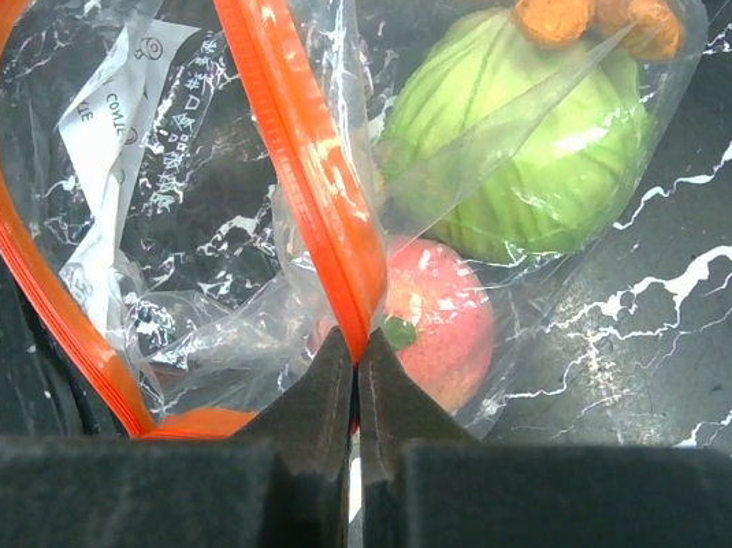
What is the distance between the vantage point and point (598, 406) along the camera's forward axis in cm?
25.6

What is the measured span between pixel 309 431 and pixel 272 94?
0.205 feet

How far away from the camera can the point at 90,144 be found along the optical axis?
0.329 meters

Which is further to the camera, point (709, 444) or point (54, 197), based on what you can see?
point (54, 197)

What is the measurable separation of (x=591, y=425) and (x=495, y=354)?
0.050 m

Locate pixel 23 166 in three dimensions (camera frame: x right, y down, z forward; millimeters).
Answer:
(-198, -63, 340)

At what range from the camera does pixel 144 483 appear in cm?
3.3

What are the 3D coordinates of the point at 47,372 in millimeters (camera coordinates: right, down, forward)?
(-174, 54, 322)

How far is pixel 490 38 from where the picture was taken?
198 millimetres

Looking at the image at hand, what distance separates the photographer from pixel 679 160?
0.261 meters

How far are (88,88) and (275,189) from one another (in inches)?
5.42

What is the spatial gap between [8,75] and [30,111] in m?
0.030

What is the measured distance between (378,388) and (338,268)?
0.026 m

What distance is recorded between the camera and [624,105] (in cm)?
19.2

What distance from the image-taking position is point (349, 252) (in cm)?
11.7

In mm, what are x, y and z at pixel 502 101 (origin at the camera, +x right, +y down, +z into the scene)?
(45, -57, 195)

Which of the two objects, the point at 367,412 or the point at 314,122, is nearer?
the point at 367,412

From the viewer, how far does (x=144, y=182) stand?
12.62 inches

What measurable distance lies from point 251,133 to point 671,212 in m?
0.206

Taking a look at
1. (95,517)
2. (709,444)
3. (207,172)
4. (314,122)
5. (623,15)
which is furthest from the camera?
(207,172)

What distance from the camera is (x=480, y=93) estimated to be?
0.648 feet

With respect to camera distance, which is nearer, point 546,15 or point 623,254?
point 546,15

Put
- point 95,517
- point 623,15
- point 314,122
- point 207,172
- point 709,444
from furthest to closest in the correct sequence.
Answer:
point 207,172, point 709,444, point 623,15, point 314,122, point 95,517
